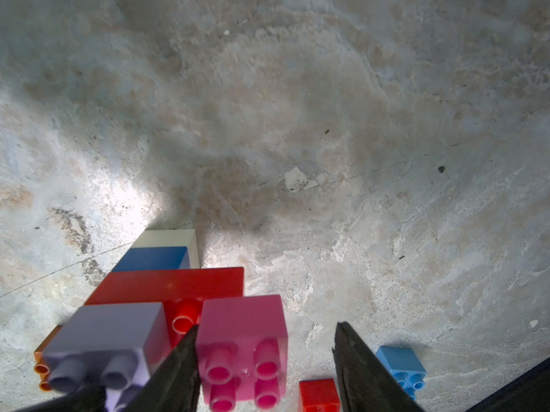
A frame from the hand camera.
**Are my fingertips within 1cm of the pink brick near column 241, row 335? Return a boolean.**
False

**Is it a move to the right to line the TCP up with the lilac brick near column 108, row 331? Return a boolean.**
False

